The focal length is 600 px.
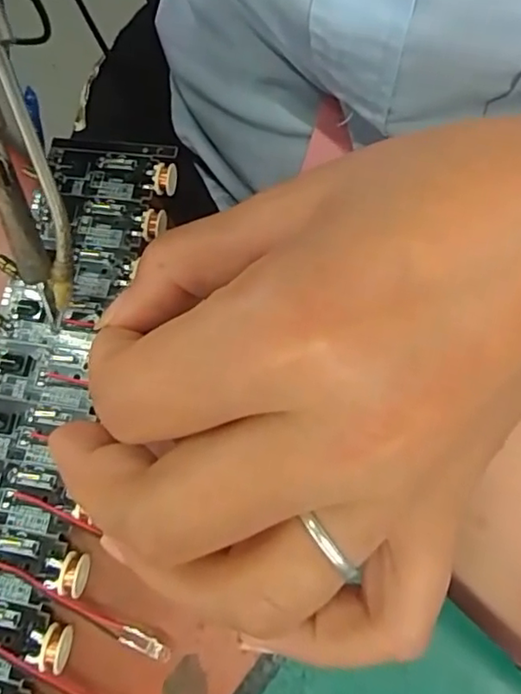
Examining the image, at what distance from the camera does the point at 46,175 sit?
14.7 centimetres

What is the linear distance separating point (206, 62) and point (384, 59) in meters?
0.160

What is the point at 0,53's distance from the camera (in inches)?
5.35

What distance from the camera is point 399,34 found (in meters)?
0.171

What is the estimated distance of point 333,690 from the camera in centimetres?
18.8

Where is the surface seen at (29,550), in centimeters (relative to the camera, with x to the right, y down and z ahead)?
(-5.8, 5.0, 15.7)

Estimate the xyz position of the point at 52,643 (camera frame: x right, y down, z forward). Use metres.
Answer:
(-0.049, 0.068, 0.148)

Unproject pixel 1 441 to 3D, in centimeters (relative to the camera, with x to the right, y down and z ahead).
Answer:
(-7.0, 2.5, 16.4)

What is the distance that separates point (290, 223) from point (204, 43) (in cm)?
23.4

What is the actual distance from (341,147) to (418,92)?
0.254ft

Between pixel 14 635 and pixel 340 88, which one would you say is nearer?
pixel 14 635

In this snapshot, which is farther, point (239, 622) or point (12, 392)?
point (12, 392)

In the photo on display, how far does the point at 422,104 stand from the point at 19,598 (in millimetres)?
188

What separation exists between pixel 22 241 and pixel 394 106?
13.1 cm

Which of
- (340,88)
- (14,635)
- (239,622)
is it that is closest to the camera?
(239,622)

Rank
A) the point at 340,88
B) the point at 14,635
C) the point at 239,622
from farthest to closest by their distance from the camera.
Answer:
the point at 340,88, the point at 14,635, the point at 239,622

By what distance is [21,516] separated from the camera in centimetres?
15.9

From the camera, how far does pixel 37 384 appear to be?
167mm

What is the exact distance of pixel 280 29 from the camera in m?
0.199

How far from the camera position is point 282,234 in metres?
0.128

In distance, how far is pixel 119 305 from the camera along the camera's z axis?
15.0cm

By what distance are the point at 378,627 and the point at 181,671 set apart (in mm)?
52

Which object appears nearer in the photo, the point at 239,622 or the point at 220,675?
the point at 239,622
